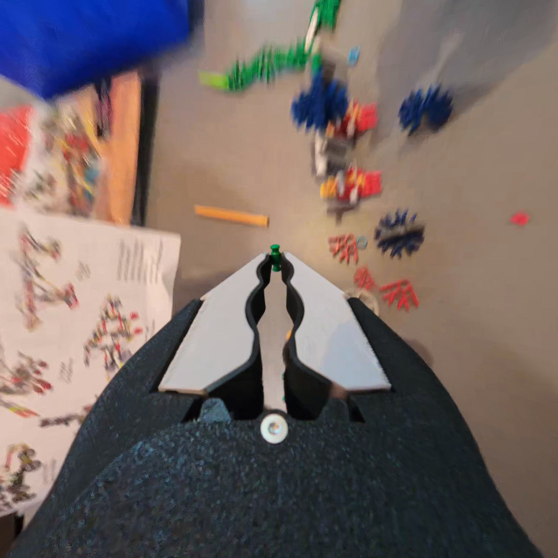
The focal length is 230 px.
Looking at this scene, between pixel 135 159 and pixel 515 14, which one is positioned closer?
pixel 515 14

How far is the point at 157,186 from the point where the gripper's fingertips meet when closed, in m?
0.218

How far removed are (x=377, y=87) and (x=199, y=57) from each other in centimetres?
20.7

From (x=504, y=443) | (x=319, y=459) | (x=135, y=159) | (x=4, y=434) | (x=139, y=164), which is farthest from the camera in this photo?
(x=139, y=164)

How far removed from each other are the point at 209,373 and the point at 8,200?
0.514 m

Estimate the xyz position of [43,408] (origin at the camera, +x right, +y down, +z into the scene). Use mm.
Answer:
(-139, 77, 138)

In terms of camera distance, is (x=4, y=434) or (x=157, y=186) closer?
(x=4, y=434)

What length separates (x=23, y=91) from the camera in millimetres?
375

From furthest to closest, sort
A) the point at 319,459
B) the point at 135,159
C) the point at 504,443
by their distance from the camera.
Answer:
1. the point at 135,159
2. the point at 504,443
3. the point at 319,459

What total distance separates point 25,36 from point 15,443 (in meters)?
0.406

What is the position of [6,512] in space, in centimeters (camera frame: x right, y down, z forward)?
(-16.6, 14.3, 14.3)

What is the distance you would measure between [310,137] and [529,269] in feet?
0.681

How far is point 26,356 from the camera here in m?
0.135

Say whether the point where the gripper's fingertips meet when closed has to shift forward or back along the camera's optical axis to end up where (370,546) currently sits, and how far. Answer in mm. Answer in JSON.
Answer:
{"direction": "back", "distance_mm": 115}

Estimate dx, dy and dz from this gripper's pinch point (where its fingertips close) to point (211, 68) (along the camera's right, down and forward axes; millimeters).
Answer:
(-77, -222, 112)

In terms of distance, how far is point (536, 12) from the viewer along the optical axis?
176mm

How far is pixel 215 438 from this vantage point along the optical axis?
5.0 cm

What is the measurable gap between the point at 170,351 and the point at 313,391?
0.046 meters

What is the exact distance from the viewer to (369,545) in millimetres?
37

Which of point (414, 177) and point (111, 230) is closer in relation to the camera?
point (111, 230)

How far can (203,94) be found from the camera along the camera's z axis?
266 millimetres

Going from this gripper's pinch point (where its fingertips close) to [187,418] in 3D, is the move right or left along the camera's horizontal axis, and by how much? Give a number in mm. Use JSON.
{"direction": "left", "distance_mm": 22}

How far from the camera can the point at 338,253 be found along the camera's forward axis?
21.4cm

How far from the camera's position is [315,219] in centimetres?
22.1

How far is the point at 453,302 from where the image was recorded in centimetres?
18.4

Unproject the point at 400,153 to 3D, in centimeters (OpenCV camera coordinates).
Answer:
(10.5, -10.8, 20.1)

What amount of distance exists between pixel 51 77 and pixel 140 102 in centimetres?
17.3
